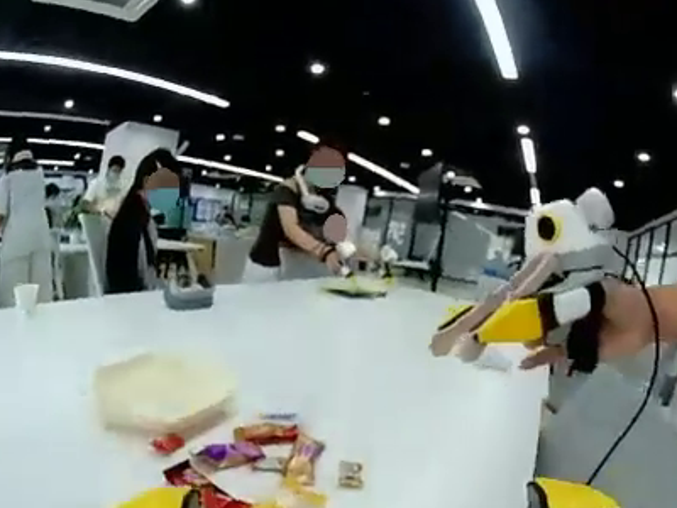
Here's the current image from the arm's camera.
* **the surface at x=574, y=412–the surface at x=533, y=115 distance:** 4.0 m
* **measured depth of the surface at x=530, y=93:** 3.1 m
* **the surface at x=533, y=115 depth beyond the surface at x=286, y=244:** 1.7 m
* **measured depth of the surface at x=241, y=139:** 5.7 m
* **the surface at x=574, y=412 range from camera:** 0.4 m
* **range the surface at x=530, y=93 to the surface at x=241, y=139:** 4.4 m
